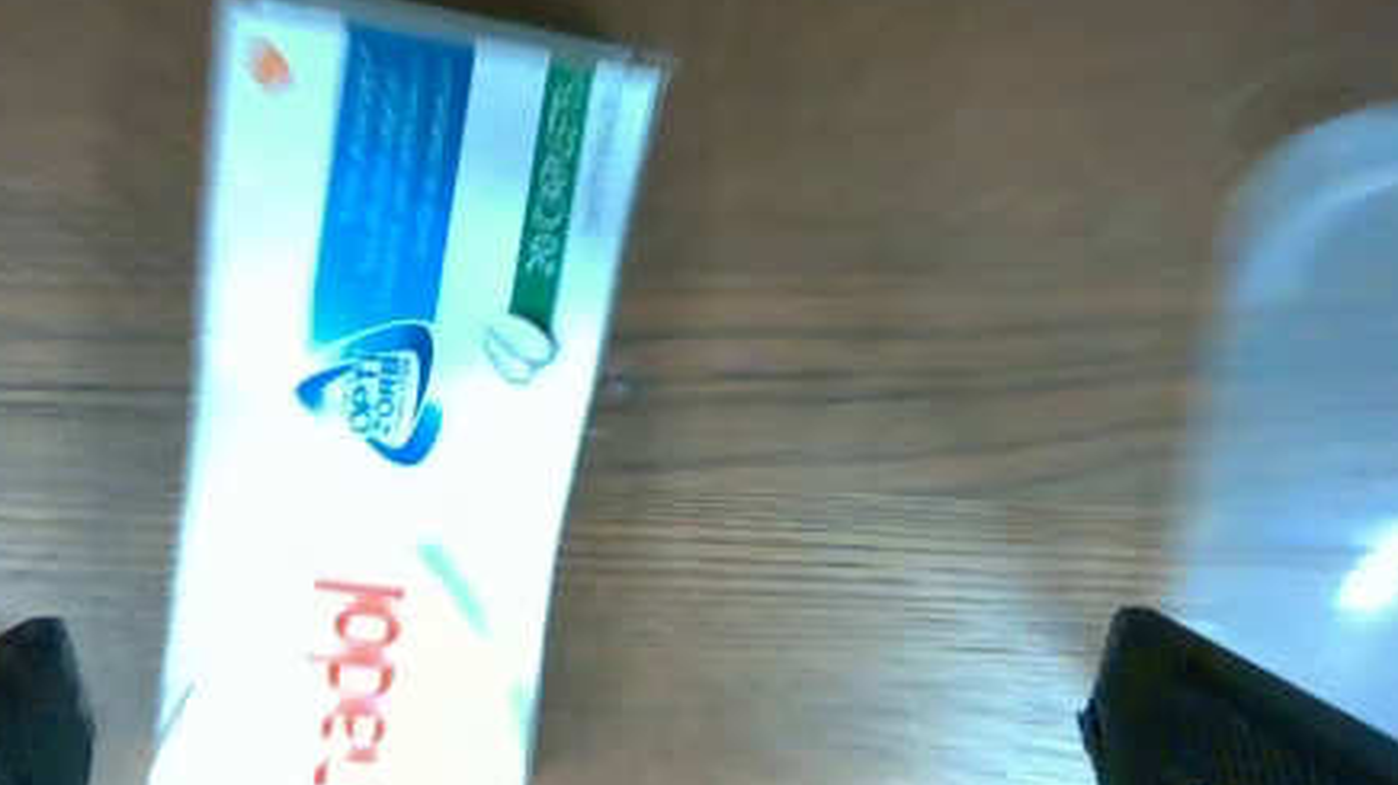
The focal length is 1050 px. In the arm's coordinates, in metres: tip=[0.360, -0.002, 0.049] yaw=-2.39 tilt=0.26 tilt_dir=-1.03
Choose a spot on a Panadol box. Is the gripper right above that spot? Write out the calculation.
Panadol box: at (428, 136)
Where the gripper would land: (577, 512)
Error right in the picture ≈ -0.017 m
Error up in the picture ≈ 0.048 m
Picture right, in the arm's axes = (cos(yaw), sin(yaw)) = (cos(-2.39), sin(-2.39)) = (-0.731, -0.683)
Picture up, in the arm's axes = (-sin(yaw), cos(yaw)) = (0.683, -0.731)
Move = error right × picture right + error up × picture up = -0.017 × (-0.731, -0.683) + 0.048 × (0.683, -0.731) = (0.045, -0.023) m
New position = tip + move = (0.360, -0.002) + (0.045, -0.023) = (0.405, -0.025) m
Distance to move = √(0.045² + (-0.023)²) = 0.051 m
Lined up (within 0.02 m)? 0.051 ≥ 0.02, so no
